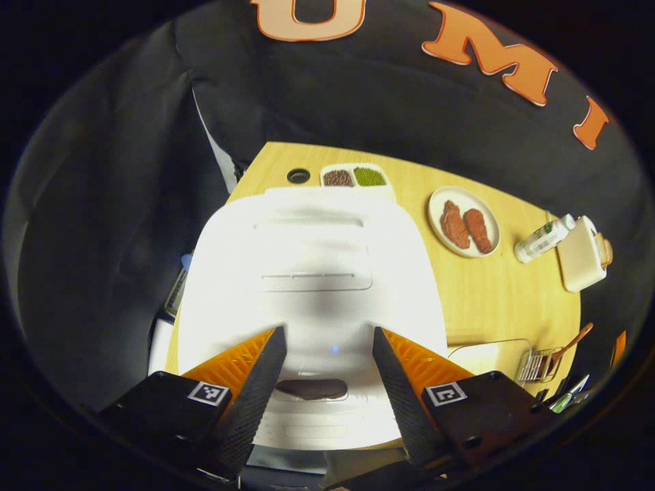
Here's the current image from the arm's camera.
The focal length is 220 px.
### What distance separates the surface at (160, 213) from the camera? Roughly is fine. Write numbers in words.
sixty-one centimetres

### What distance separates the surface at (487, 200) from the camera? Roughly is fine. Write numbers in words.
fifty centimetres

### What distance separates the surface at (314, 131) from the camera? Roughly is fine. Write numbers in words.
sixty-four centimetres

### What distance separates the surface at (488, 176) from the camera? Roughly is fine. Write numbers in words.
fifty-five centimetres

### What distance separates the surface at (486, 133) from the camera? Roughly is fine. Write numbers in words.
forty-one centimetres

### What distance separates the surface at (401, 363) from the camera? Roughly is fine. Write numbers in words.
ten centimetres

